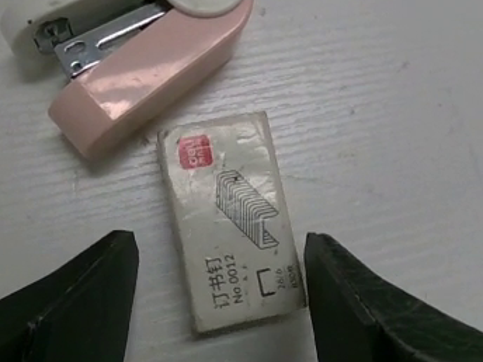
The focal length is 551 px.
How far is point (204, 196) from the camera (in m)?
0.144
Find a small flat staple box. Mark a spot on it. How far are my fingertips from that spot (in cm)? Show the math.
Where the fingertips would meet: pixel (218, 243), depth: about 14.9 cm
Small flat staple box: pixel (229, 222), depth: about 14.3 cm
Forward = object depth - fingertip depth = 14.3 - 14.9 = -0.6 cm
Right of the fingertips: about 0.3 cm
Down from the fingertips: about -0.6 cm
Straight-line distance = sqrt(forward^2 + right^2 + down^2) = sqrt((-0.6)^2 + 0.3^2 + (-0.6)^2) = 0.9 cm
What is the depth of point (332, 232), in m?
0.163
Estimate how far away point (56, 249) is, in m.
0.150
